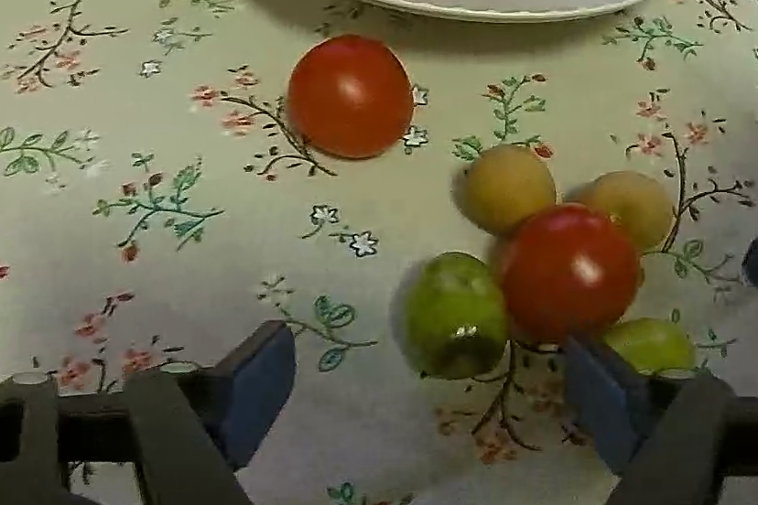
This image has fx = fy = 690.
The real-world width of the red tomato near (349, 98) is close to 40 mm.
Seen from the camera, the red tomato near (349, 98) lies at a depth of 210 mm.
